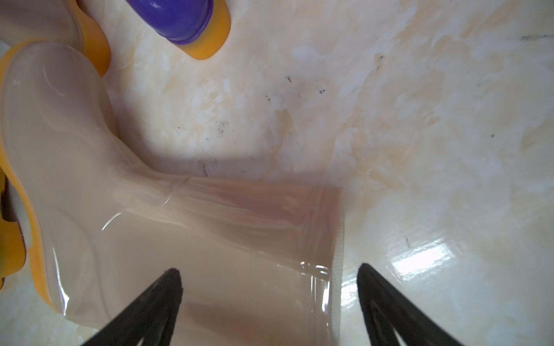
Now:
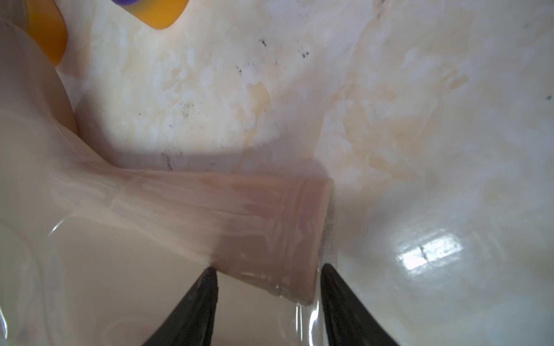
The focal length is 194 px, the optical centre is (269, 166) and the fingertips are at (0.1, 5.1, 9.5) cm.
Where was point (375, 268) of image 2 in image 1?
[372, 254]
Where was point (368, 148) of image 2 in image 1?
[369, 164]
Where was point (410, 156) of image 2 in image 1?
[399, 172]
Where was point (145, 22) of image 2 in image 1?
[188, 53]
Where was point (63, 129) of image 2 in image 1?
[117, 139]
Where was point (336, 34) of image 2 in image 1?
[346, 78]
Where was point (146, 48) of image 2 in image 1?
[187, 74]
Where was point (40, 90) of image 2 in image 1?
[99, 106]
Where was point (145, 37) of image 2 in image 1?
[186, 65]
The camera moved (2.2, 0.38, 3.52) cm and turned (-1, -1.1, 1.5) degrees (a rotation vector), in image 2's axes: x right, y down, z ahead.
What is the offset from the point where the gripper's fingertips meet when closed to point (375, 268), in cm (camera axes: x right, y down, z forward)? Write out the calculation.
In image 1: (372, 254)
Lens distortion: small, but non-square pixels can throw off triangulation
Depth ≈ 10.5 cm
Right of the camera ≈ 5.7 cm
Down from the camera ≈ 5.2 cm
Offset = (right, down, depth) - fingertips = (5.7, 5.2, 10.5) - (0.1, 5.1, 9.5) = (5.6, 0.1, 1.0) cm
Between the fingers? no
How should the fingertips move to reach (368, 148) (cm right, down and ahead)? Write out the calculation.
In image 1: (369, 164)
Lens distortion: small
With the camera's turn undone = (369, 164) rotated by (1, 1.1, -1.5) degrees = (374, 158)
Shift in y = 158 - 148 = 10 px
Pixels from centre = 158 - 166 = -8 px
Depth = (focal length · move down - pixels from centre · move ahead) / shift = (194 · 0.38 - (-8) · 3.52) / 10 = (73.72 - (-28.16)) / 10 = 101.88 / 10 = 10.2 cm
Right of the camera = (x - centre x) · depth / focal length = (368 - 269) · 10.2 / 194 = 5.2 cm
Down from the camera = (y - centre y) · depth / focal length = (148 - 166) · 10.2 / 194 = -0.9 cm
Offset = (right, down, depth) - fingertips = (5.2, -0.9, 10.2) - (0.1, 5.1, 9.5) = (5.1, -6.0, 0.7) cm
Between the fingers? no
